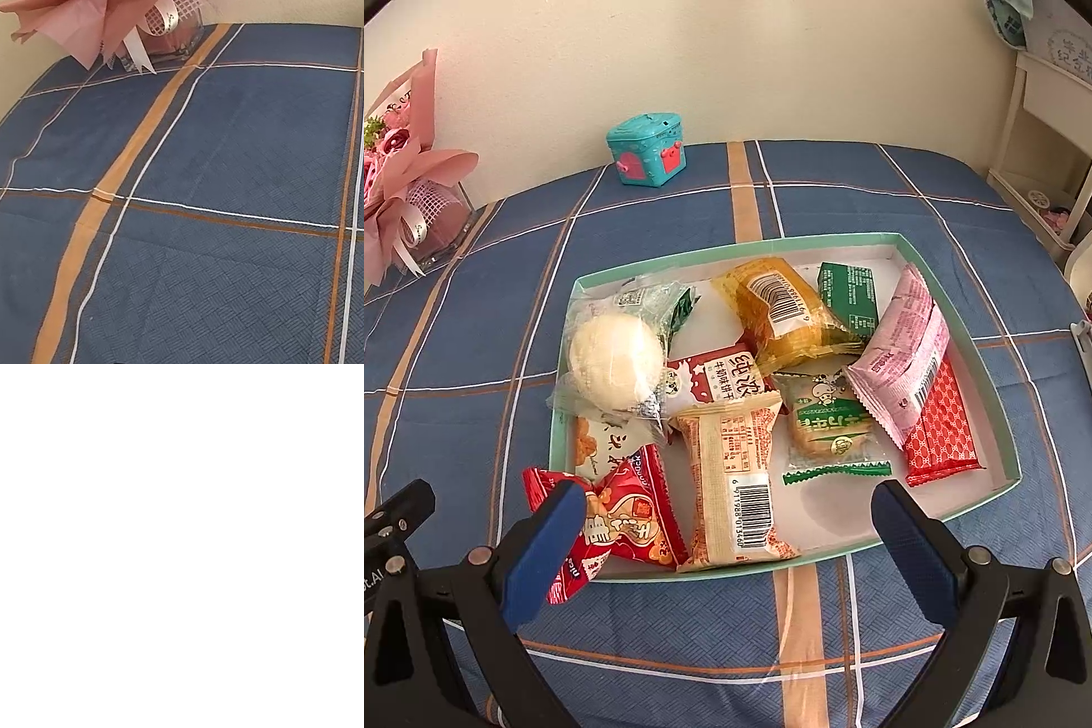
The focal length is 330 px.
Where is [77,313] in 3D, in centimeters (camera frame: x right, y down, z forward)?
(-9.2, 10.1, 24.8)

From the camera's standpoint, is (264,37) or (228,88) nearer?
(228,88)

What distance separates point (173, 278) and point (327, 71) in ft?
0.966

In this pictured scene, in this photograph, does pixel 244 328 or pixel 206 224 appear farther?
pixel 206 224

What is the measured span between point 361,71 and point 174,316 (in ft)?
1.113

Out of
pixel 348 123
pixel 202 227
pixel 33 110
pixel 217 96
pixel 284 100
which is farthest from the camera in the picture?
pixel 33 110

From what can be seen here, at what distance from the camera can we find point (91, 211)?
0.317 meters

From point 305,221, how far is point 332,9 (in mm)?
398

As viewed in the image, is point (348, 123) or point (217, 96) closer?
point (348, 123)

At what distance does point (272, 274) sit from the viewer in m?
0.215

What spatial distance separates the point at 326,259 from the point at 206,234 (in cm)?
9.5

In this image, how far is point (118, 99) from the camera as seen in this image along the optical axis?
0.452 m

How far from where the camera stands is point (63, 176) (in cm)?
37.5

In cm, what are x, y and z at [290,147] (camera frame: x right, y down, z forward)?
(9.6, -3.4, 28.8)

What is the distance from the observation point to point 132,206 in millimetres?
303

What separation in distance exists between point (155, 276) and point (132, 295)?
0.076 ft

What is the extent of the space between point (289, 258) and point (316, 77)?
0.237m

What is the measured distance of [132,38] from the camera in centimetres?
39.0

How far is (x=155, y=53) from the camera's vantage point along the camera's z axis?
1.589 feet

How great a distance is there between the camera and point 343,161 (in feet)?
0.856

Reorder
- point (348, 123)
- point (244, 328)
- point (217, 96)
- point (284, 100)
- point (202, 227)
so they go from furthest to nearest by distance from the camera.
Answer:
point (217, 96) → point (284, 100) → point (348, 123) → point (202, 227) → point (244, 328)

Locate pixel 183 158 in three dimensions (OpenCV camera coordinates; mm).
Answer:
(1, -22, 321)

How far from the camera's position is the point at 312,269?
20.7 centimetres
